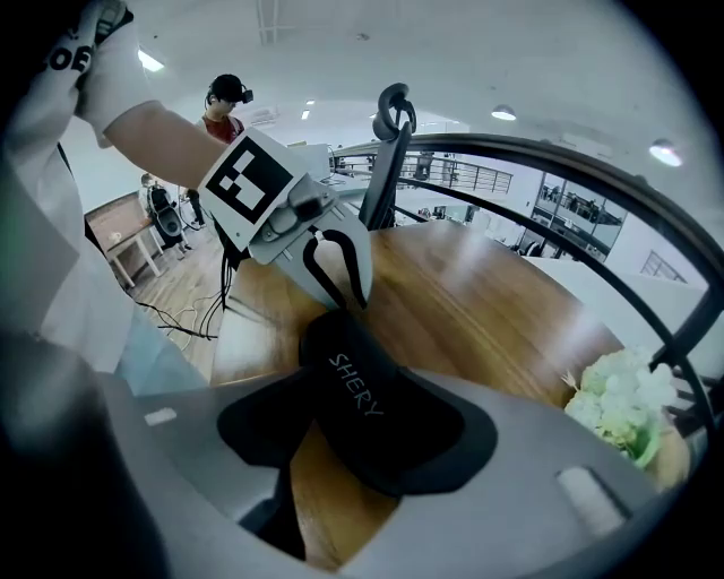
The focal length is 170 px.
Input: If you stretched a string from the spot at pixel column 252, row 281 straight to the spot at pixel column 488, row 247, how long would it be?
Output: 48.6 centimeters.
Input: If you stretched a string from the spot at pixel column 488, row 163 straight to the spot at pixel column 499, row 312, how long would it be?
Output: 593.3 centimeters.
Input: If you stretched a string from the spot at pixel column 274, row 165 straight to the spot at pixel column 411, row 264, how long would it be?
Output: 24.3 centimeters.
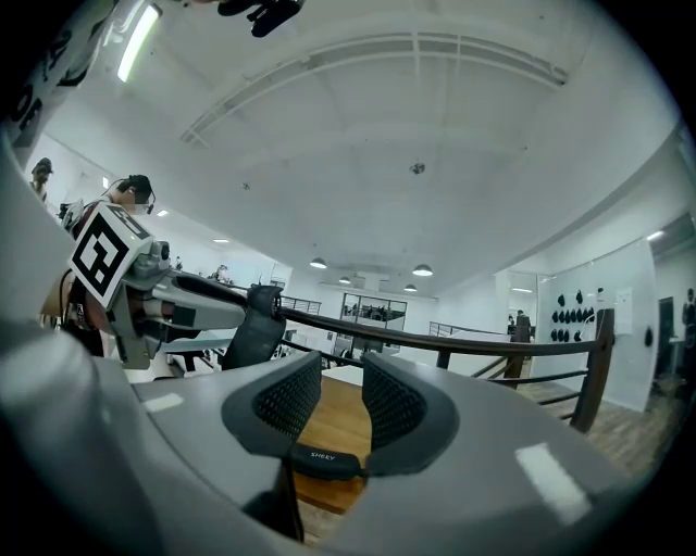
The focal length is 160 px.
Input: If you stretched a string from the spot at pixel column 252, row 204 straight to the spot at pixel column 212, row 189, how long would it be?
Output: 100.2 centimeters.
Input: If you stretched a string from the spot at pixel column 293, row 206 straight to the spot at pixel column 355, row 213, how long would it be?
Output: 142.6 centimeters.
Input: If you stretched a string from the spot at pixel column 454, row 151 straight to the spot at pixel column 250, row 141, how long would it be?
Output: 317.4 centimeters.
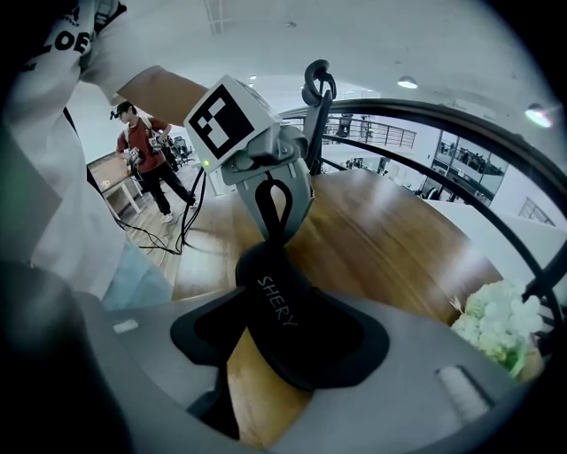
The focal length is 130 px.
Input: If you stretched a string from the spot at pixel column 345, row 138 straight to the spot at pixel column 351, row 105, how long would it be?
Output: 19.9 centimeters.
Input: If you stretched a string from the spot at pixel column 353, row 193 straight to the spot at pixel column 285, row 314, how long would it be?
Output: 30.6 centimeters.
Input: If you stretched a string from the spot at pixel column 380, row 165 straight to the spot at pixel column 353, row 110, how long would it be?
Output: 467.7 centimeters.
